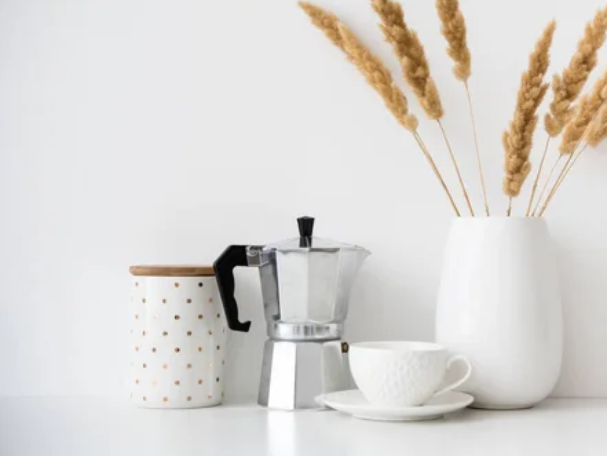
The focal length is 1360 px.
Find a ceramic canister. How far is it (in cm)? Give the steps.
Pixel: (176, 336)
Edges: (172, 266), (179, 407)
Size in the image = √((179 - 172)² + (407 - 266)²) = 141 px
True size ≈ 13.7 cm
Depth = focal length × true size / size in the image = 1360 × 13.7 / 141 = 132.1 cm
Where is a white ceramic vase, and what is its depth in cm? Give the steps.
Pixel: (503, 309)
Edges: (490, 218), (515, 408)
Size in the image = √((515 - 490)² + (408 - 218)²) = 192 px
True size ≈ 18.5 cm
Depth = focal length × true size / size in the image = 1360 × 18.5 / 192 = 131.0 cm
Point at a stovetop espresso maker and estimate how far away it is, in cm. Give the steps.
Pixel: (297, 313)
Edges: (297, 219), (304, 408)
Size in the image = √((304 - 297)² + (408 - 219)²) = 189 px
True size ≈ 18.4 cm
Depth = focal length × true size / size in the image = 1360 × 18.4 / 189 = 132.4 cm
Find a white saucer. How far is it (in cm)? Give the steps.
Pixel: (395, 413)
Edges: (318, 400), (472, 401)
Size in the image = √((472 - 318)² + (401 - 400)²) = 154 px
True size ≈ 14.1 cm
Depth = focal length × true size / size in the image = 1360 × 14.1 / 154 = 124.5 cm
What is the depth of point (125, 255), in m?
1.429
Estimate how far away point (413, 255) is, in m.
1.424
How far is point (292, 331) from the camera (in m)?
1.325
